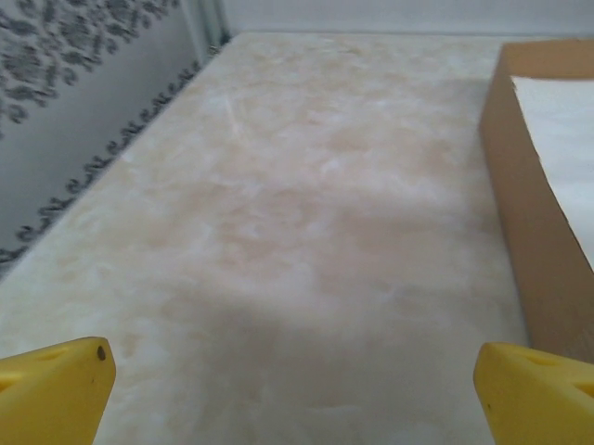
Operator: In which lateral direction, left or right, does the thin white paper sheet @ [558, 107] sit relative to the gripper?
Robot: Pretty sure it's right.
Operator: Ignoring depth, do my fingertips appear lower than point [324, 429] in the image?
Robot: No.
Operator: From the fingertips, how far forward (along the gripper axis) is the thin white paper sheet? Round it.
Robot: 15 cm in the pointing direction.
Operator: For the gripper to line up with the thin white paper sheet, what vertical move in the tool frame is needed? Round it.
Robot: You need 4 cm up.
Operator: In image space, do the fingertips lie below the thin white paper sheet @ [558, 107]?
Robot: Yes.
